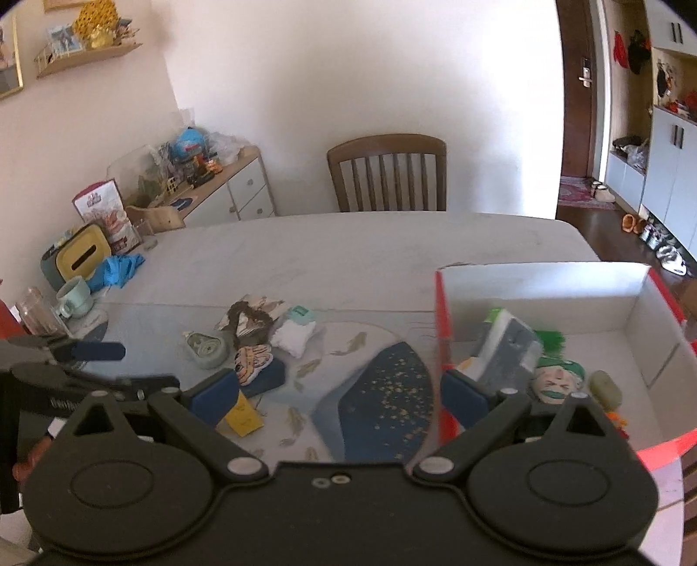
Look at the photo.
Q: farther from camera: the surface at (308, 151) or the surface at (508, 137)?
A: the surface at (308, 151)
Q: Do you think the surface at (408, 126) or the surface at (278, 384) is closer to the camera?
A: the surface at (278, 384)
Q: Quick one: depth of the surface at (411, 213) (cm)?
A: 62.9 cm
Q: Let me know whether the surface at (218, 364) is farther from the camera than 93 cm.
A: nope
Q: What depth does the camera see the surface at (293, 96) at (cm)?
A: 108.3 cm
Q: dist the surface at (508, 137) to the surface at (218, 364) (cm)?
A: 123.8 cm
